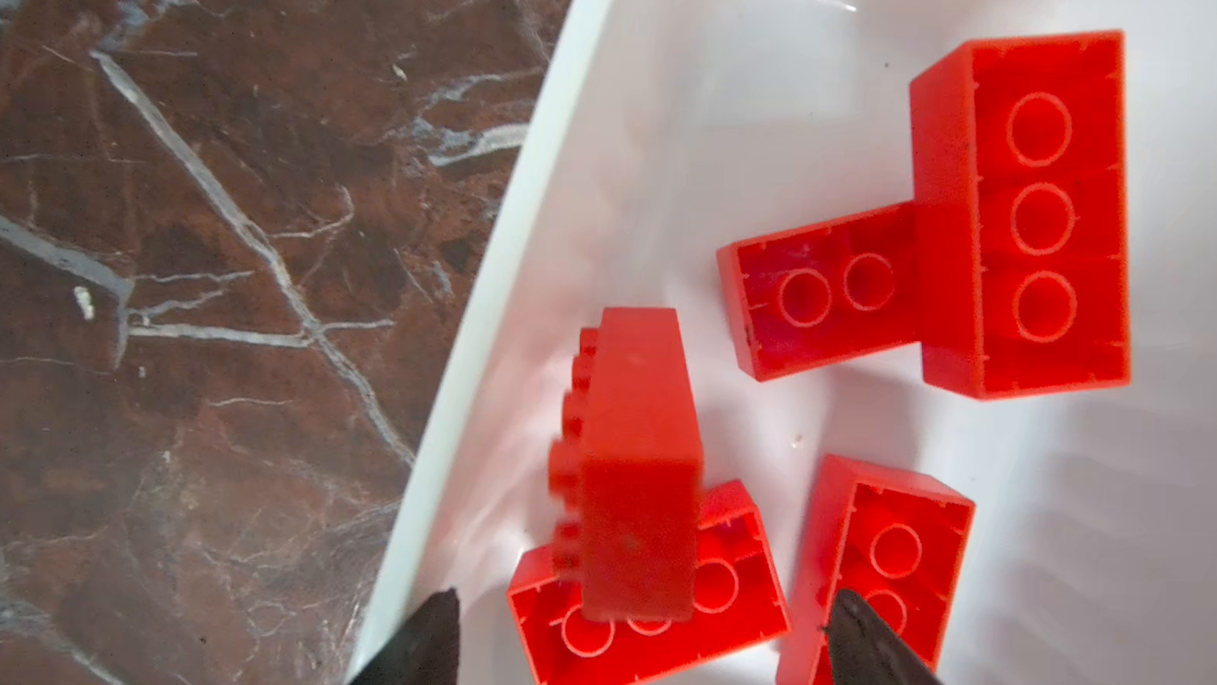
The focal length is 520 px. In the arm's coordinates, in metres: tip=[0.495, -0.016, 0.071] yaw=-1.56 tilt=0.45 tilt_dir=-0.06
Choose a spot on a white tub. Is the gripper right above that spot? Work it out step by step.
White tub: pixel (1169, 620)
Spot straight below the gripper: (631, 512)
Error right in the image ~ 0.118 m
Error up in the image ~ -0.010 m
Image right, in the arm's axes = (cos(yaw), sin(yaw)) = (cos(-1.56), sin(-1.56)) = (0.011, -1.000)
Image up, in the arm's axes = (-sin(yaw), cos(yaw)) = (1.000, 0.011)
Move = error right * image right + error up * image up = 0.118 * (0.011, -1.000) + (-0.010) * (1.000, 0.011) = (-0.009, -0.118) m
New position = tip + move = (0.495, -0.016) + (-0.009, -0.118) = (0.486, -0.134) m
Distance to move = sqrt((-0.009)**2 + (-0.118)**2) = 0.118 m
Lined up (within 0.02 m)? 0.118 >= 0.02, so no
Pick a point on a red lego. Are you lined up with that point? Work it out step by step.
Red lego: pixel (886, 523)
Spot straight below the gripper: (631, 512)
Error right in the image ~ 0.062 m
Error up in the image ~ 0.004 m
Image right, in the arm's axes = (cos(yaw), sin(yaw)) = (cos(-1.56), sin(-1.56)) = (0.011, -1.000)
Image up, in the arm's axes = (-sin(yaw), cos(yaw)) = (1.000, 0.011)
Move = error right * image right + error up * image up = 0.062 * (0.011, -1.000) + 0.004 * (1.000, 0.011) = (0.005, -0.062) m
New position = tip + move = (0.495, -0.016) + (0.005, -0.062) = (0.500, -0.078) m
Distance to move = sqrt(0.005**2 + (-0.062)**2) = 0.062 m
Lined up (within 0.02 m)? 0.062 >= 0.02, so no
